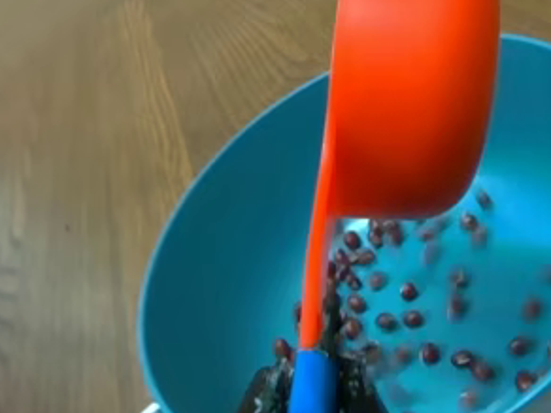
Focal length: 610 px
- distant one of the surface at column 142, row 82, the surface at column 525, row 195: The surface at column 142, row 82
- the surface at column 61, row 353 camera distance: 40 centimeters
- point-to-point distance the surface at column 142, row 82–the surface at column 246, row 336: 45 centimeters
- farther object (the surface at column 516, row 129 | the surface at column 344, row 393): The surface at column 516, row 129
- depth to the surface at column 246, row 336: 24 centimeters
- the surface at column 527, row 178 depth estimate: 23 centimeters
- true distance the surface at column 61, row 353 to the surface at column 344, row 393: 35 centimeters
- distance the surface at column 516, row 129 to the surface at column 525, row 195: 3 centimeters
